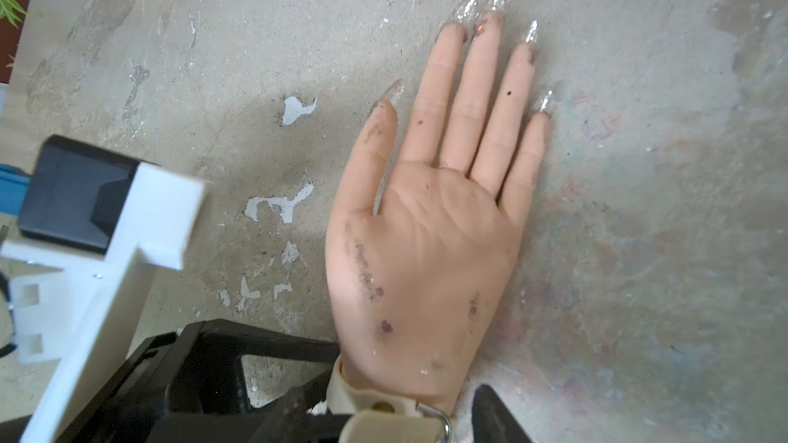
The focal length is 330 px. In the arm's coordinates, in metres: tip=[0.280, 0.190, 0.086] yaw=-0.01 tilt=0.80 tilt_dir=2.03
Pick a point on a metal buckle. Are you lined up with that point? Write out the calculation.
Metal buckle: at (432, 412)
Going straight down, the gripper lands at: (430, 377)
Error right in the picture ≈ -0.001 m
Error up in the picture ≈ -0.013 m
Picture right, in the arm's axes = (cos(yaw), sin(yaw)) = (cos(-0.01), sin(-0.01)) = (1.000, -0.010)
Picture up, in the arm's axes = (-sin(yaw), cos(yaw)) = (0.010, 1.000)
Move = error right × picture right + error up × picture up = -0.001 × (1.000, -0.010) + (-0.013) × (0.010, 1.000) = (-0.001, -0.013) m
New position = tip + move = (0.280, 0.190) + (-0.001, -0.013) = (0.279, 0.177) m
Distance to move = √((-0.001)² + (-0.013)²) = 0.013 m
Lined up (within 0.02 m)? 0.013 < 0.02, so yes
